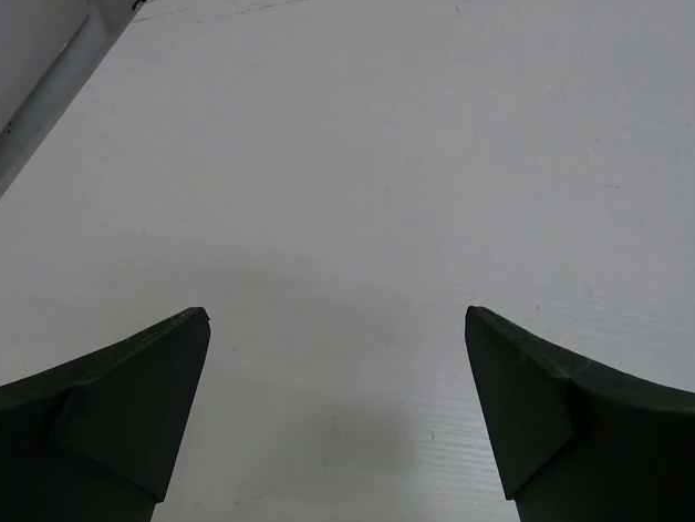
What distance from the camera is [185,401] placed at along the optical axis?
0.429 ft

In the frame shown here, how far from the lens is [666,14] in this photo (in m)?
0.393

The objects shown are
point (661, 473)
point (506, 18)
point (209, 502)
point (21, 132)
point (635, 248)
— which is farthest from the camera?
point (506, 18)

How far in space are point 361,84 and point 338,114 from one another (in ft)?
0.131

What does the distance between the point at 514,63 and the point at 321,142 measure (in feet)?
0.591

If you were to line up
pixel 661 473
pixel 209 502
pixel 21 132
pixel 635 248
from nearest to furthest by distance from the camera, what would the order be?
1. pixel 661 473
2. pixel 209 502
3. pixel 635 248
4. pixel 21 132

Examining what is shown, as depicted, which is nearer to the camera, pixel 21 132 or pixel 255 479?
pixel 255 479

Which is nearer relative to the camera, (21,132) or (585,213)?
(585,213)

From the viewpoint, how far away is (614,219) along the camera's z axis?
0.874 feet

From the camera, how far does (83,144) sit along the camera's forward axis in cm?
30.6

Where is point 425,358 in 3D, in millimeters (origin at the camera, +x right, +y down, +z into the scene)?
(40, 49, 218)

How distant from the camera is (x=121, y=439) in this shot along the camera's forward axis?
0.095 meters

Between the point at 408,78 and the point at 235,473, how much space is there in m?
0.300

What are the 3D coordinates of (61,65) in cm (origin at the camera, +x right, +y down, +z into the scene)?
(-25.8, -17.6, 39.1)

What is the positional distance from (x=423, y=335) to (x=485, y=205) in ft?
0.326

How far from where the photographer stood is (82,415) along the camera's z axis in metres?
0.081

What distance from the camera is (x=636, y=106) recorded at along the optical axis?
324 millimetres

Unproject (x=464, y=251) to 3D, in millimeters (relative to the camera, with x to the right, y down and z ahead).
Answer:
(69, -6, 254)

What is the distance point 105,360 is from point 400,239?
0.186 meters

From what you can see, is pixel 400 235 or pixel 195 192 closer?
pixel 400 235

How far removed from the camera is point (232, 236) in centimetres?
26.1

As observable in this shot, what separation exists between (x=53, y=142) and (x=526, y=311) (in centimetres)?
33.4

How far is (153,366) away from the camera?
0.110 meters
